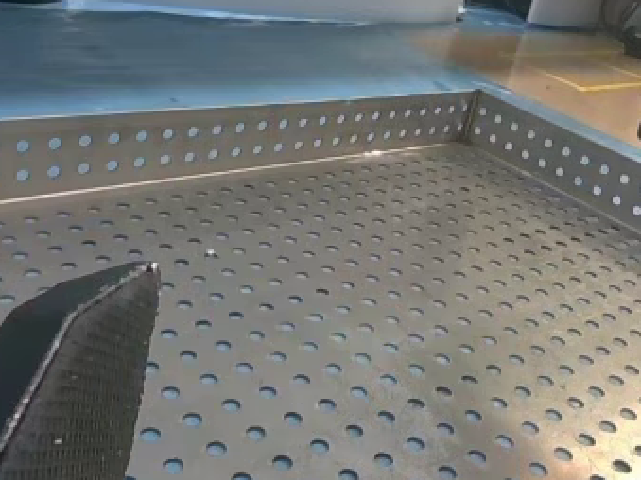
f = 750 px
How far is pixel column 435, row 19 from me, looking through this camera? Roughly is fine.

About 37in.

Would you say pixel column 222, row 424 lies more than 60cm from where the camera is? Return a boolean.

False

